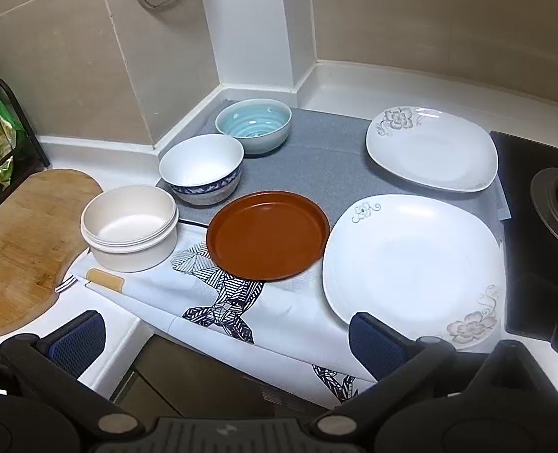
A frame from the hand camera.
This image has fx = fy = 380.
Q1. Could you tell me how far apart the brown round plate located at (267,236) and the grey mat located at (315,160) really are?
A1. Around 6.4 in.

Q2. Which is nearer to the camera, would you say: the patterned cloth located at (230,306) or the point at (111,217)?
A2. That would be the patterned cloth located at (230,306).

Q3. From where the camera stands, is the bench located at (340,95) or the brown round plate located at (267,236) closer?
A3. Going with the brown round plate.

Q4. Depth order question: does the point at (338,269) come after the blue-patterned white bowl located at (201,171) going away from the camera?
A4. no

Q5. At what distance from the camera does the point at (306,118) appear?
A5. Estimated at 25.5 in.

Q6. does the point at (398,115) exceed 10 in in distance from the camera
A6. yes

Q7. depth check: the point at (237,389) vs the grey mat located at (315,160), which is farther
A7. The grey mat located at (315,160) is farther.

